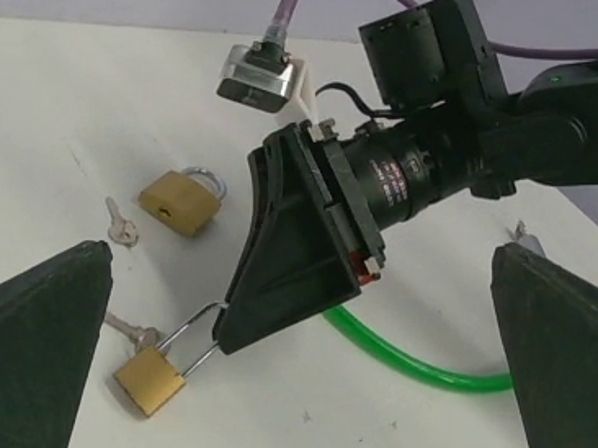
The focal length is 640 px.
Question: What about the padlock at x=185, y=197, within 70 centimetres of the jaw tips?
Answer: yes

